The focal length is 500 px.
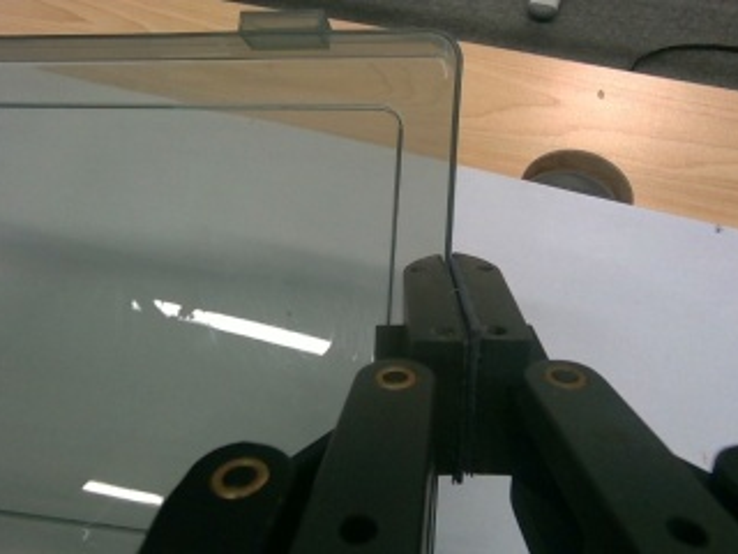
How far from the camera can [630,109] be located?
24.2cm

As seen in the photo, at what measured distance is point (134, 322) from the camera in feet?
0.614

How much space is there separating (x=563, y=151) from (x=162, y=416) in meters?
0.204

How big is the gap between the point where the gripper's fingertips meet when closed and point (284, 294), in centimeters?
8.3

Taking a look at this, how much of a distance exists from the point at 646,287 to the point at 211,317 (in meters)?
0.158

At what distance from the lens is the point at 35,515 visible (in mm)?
161

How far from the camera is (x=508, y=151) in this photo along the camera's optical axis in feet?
0.779

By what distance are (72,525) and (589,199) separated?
0.693 ft

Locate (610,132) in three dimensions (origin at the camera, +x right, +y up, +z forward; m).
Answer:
(0.118, 0.070, 0.237)

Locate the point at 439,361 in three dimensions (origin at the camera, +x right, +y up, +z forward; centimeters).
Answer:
(1.1, -1.3, 7.8)

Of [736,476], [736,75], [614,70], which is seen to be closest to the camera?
[736,476]

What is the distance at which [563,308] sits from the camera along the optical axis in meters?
0.177

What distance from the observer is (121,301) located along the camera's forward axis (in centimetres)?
19.1

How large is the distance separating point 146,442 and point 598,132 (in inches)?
9.19

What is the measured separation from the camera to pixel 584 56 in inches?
42.86

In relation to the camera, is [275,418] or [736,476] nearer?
[736,476]

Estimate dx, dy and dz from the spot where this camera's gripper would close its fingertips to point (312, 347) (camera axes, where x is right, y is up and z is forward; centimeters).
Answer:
(-3.5, -1.8, 6.2)

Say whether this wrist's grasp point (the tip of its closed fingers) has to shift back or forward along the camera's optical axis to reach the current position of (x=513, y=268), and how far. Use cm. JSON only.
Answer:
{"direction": "forward", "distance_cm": 7.5}

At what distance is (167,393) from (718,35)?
1.375 metres

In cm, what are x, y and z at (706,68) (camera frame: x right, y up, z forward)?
(73.5, 45.4, 103.7)

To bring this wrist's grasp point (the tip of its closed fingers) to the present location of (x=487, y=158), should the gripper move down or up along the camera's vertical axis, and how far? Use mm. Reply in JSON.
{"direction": "up", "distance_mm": 63}

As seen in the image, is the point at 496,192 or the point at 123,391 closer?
the point at 123,391

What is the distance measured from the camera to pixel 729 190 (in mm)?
215

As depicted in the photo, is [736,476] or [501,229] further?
[501,229]

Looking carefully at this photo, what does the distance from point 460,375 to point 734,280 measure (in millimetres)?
154

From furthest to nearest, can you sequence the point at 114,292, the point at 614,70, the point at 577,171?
the point at 614,70 → the point at 577,171 → the point at 114,292

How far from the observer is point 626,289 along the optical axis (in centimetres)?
17.8
